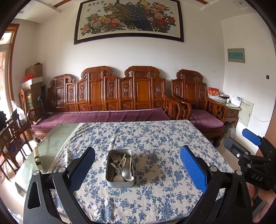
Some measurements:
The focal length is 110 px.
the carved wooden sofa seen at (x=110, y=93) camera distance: 150.8 centimetres
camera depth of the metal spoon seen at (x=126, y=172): 42.6 centimetres
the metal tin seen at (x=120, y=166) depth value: 49.5 centimetres
